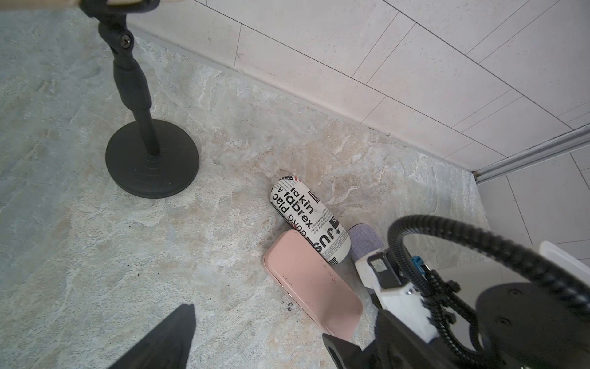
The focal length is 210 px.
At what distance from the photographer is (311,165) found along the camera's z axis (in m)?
0.398

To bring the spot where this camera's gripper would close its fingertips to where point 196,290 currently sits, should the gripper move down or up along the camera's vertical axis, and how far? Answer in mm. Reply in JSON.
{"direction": "down", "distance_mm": 65}

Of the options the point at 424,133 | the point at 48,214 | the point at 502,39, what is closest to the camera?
the point at 48,214

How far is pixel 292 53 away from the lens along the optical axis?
0.400 meters

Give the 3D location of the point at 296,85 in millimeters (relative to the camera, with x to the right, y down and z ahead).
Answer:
(22, -223, 451)

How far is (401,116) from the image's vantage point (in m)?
0.496

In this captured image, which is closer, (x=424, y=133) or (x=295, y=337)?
(x=295, y=337)

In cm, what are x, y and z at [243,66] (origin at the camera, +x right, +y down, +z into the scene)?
(-8.8, -24.2, 42.0)

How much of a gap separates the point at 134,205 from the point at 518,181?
2.922 ft

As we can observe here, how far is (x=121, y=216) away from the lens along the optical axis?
0.261 metres

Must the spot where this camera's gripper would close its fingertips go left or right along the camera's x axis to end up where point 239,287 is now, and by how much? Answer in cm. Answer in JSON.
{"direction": "left", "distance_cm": 6.5}

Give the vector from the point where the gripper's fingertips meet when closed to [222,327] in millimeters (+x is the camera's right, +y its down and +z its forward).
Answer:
(-81, 108, 164)

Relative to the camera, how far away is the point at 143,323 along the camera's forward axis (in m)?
0.233

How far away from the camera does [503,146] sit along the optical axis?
543 millimetres

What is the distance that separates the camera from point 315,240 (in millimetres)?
318

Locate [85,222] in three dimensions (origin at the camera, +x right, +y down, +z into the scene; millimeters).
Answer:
(-240, 32, 245)

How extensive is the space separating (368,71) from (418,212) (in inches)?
12.10

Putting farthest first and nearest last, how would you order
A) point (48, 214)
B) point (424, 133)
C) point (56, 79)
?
point (424, 133), point (56, 79), point (48, 214)

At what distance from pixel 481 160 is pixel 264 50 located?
66.3 centimetres

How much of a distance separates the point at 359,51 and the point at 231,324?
0.473 meters

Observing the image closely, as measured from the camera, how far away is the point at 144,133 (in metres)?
0.243

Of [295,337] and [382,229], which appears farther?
[382,229]

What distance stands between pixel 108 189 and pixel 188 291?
0.161 meters

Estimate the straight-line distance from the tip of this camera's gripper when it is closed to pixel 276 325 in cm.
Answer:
22.2

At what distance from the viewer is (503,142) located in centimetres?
53.0

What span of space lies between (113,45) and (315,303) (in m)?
0.326

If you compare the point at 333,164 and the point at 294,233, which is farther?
the point at 333,164
